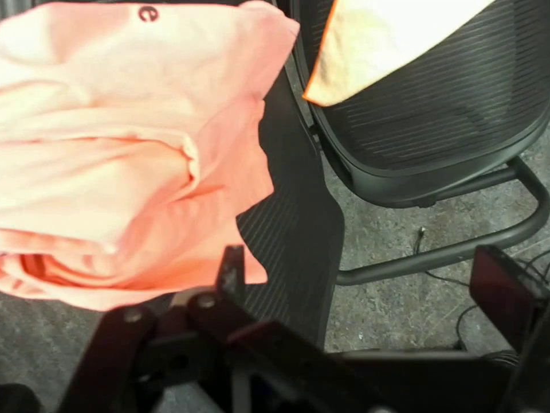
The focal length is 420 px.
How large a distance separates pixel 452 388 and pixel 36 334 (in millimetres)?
1923

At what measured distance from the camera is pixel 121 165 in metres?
0.229

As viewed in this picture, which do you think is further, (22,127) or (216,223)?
(216,223)

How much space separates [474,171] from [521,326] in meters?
0.727

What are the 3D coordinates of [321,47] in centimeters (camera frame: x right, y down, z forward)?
(8.1, -27.4, 72.8)

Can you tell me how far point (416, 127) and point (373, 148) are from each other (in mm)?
88

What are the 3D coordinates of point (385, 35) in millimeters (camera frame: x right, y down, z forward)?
(181, -281, 690)

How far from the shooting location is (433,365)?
0.093 metres

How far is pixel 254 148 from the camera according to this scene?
1.441 feet

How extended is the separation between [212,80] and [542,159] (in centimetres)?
132.0

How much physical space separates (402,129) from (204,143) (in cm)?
61.4

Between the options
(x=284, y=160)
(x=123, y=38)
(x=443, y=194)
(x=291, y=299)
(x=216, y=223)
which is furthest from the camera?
(x=443, y=194)

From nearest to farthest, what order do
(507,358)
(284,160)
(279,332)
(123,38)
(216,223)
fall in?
(279,332) < (123,38) < (216,223) < (284,160) < (507,358)

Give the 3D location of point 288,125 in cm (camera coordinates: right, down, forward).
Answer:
(2.2, -13.5, 70.0)

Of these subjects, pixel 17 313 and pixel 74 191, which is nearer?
pixel 74 191

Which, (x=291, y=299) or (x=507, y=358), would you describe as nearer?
(x=291, y=299)

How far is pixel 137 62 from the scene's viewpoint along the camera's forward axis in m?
0.262

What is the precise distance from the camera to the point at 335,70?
29.06 inches

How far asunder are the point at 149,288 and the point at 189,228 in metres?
0.058

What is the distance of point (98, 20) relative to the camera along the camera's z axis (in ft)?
0.856

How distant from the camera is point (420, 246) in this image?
1414 mm

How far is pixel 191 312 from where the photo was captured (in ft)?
0.363

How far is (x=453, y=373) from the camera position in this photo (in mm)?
90
